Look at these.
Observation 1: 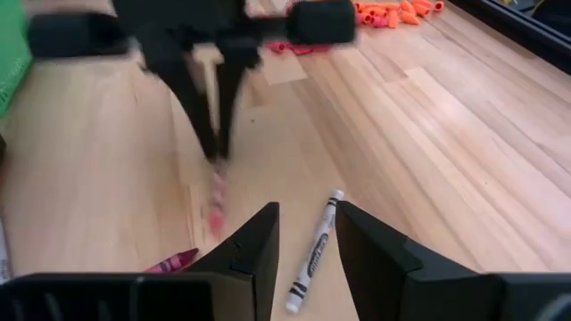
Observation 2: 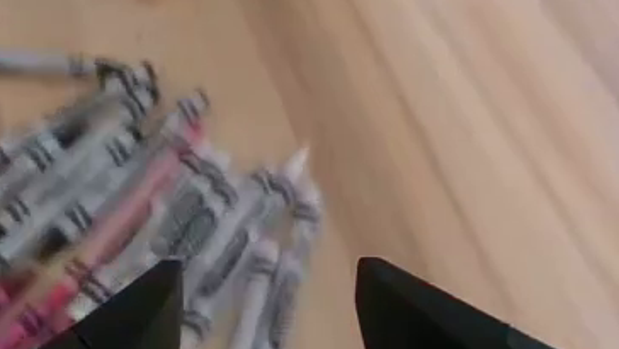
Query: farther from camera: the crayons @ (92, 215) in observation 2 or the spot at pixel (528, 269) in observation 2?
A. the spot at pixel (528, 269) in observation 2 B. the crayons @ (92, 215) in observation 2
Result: A
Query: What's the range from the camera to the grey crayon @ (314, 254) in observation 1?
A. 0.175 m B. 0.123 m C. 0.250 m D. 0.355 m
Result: A
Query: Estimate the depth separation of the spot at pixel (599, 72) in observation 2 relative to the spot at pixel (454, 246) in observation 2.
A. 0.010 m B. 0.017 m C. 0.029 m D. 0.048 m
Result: D
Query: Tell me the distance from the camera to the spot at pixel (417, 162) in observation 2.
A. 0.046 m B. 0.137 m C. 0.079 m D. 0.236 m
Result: D
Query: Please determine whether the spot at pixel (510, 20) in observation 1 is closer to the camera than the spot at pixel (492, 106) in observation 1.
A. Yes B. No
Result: B
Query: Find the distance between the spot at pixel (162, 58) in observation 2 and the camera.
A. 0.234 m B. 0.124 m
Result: A
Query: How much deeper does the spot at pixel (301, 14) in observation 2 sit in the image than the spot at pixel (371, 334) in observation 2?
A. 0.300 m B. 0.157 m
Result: B
